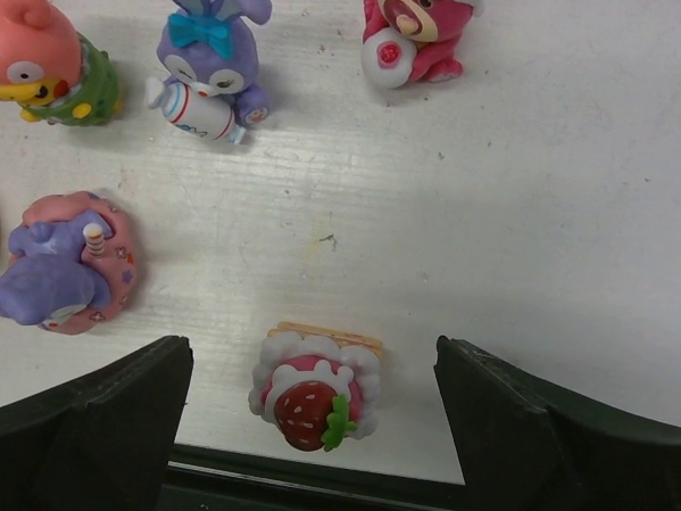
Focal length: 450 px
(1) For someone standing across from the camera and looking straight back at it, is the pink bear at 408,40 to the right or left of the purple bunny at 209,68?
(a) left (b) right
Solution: a
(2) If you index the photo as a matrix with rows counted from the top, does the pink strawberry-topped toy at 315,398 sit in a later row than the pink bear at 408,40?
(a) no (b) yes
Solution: b
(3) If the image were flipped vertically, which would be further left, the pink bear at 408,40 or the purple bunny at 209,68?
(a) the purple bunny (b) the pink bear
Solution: a
